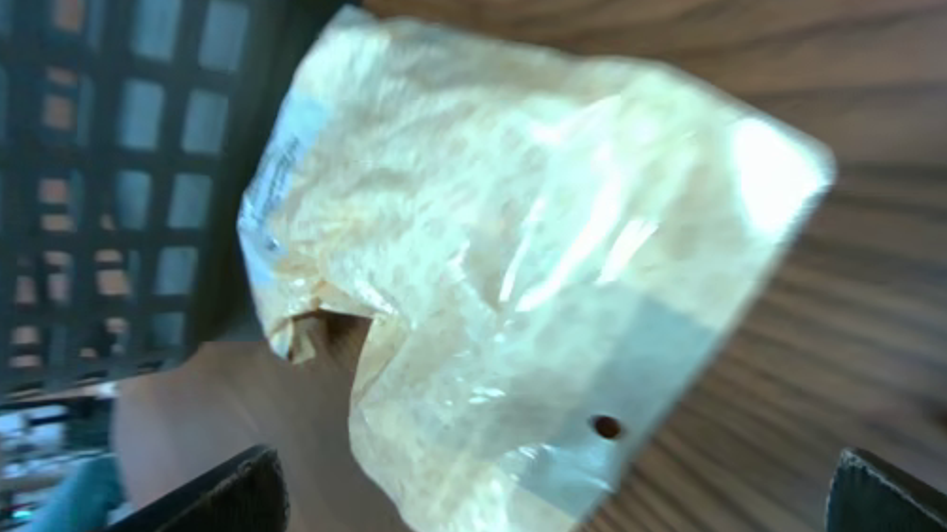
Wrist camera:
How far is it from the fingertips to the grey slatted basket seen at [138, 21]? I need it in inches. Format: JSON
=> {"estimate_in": 8.7}
